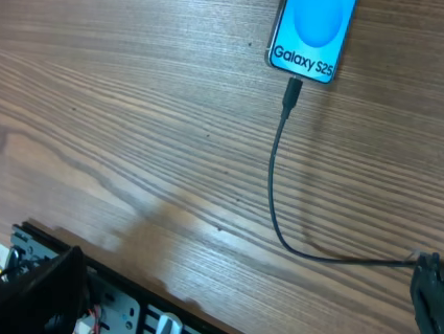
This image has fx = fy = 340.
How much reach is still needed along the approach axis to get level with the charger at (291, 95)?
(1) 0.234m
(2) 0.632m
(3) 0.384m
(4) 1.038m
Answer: (1) 0.234m
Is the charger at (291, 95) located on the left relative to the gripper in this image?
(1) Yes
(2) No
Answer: (2) No
